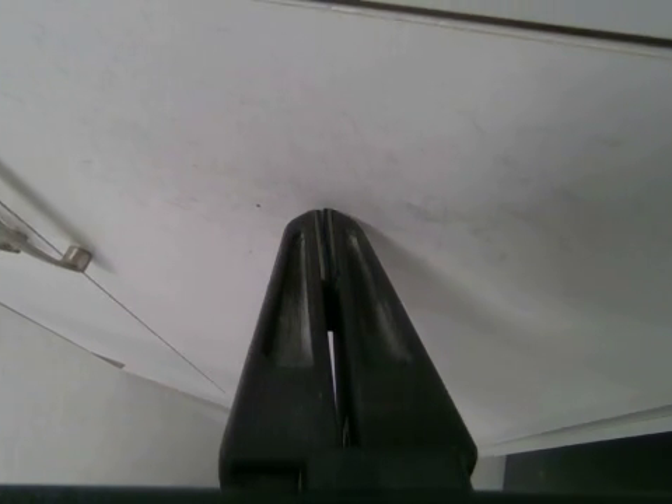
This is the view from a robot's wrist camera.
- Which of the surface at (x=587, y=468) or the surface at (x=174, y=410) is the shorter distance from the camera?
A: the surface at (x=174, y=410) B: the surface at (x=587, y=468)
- B
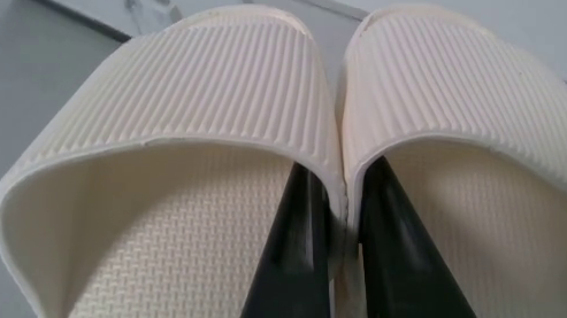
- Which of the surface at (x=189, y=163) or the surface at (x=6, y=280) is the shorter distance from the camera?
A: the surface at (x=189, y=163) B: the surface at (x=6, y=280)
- A
